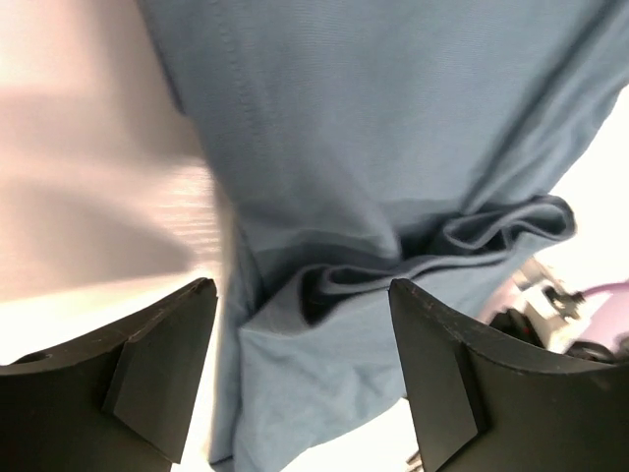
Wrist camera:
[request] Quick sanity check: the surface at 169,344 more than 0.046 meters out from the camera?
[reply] yes
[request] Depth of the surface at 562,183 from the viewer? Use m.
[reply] 0.280
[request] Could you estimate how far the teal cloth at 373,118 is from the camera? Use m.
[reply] 0.151
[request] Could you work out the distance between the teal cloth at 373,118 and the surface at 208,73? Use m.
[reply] 0.068
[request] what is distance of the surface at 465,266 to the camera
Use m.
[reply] 0.231
